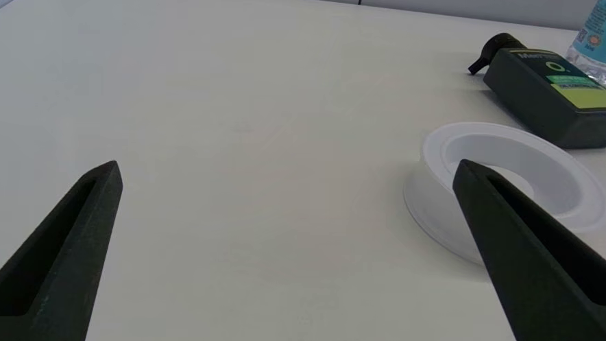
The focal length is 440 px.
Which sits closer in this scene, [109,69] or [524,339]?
[524,339]

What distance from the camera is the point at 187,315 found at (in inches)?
7.72

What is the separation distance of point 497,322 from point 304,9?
455 millimetres

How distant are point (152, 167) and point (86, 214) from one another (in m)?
0.192

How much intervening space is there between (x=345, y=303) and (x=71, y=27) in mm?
398

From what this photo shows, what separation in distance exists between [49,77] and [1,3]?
0.189 meters

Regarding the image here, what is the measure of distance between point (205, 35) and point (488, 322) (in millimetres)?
375

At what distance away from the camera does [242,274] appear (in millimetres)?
220

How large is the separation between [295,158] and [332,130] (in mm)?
52

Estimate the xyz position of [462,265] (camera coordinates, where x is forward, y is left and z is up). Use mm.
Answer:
(250, -87, -53)

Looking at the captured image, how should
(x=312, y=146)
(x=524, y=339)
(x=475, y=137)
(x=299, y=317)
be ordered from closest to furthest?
(x=524, y=339) → (x=299, y=317) → (x=475, y=137) → (x=312, y=146)

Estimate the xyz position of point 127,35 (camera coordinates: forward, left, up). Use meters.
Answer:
(0.438, 0.178, 0.136)

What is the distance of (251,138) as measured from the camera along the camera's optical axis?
0.320 meters

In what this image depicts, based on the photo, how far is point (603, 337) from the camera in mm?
73

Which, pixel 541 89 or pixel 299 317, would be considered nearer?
pixel 299 317

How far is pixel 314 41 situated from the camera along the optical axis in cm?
48.6

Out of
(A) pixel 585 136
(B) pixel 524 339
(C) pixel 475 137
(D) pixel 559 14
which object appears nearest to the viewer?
(B) pixel 524 339

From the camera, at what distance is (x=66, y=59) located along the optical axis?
38.0 centimetres

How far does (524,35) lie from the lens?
23.65 inches

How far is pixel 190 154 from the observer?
294mm

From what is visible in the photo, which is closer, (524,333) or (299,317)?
(524,333)

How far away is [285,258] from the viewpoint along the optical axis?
23.4cm

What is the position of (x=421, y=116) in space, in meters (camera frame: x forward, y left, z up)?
(0.382, -0.098, 0.044)
